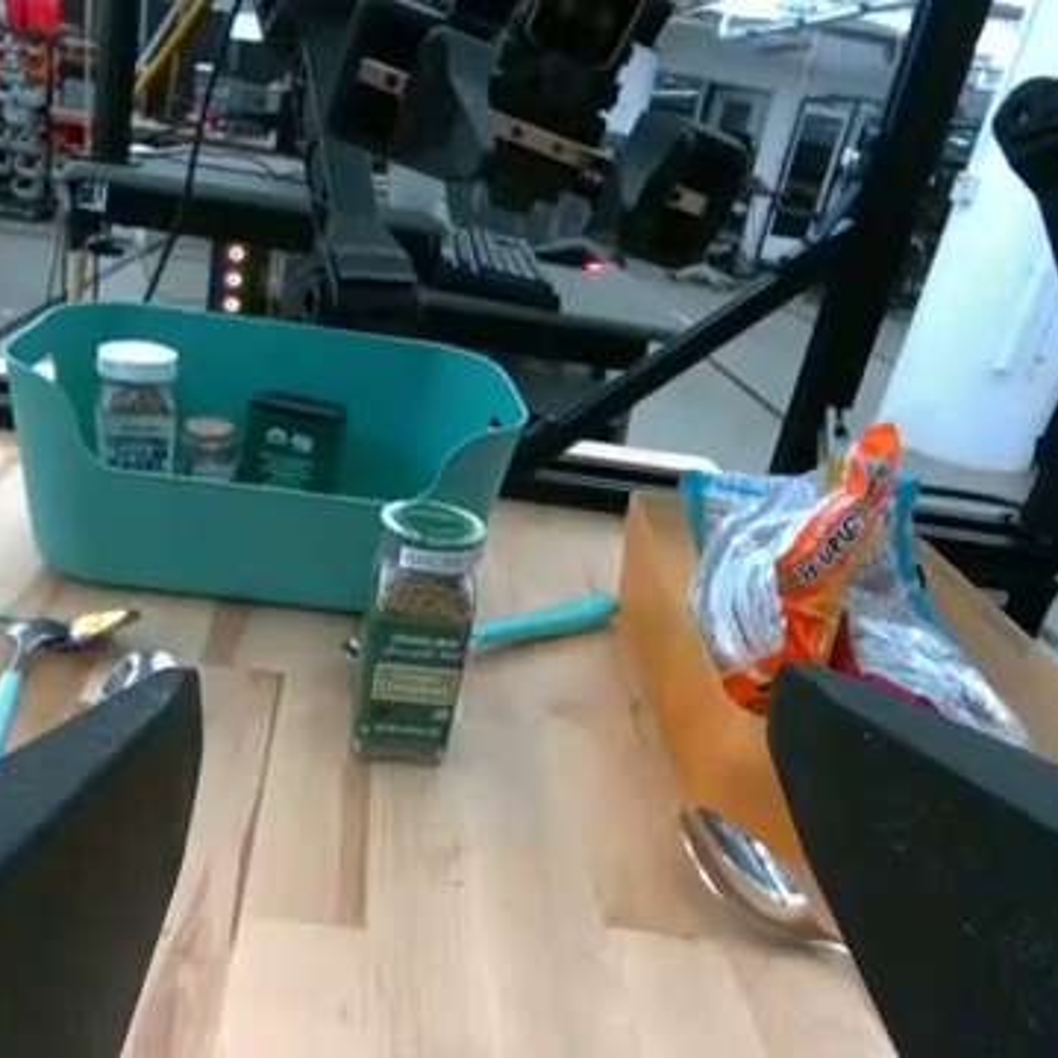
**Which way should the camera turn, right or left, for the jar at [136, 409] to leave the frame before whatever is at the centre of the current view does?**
right

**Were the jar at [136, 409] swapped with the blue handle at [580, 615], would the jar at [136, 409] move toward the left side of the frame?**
no

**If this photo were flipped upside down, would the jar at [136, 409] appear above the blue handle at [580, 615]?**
no

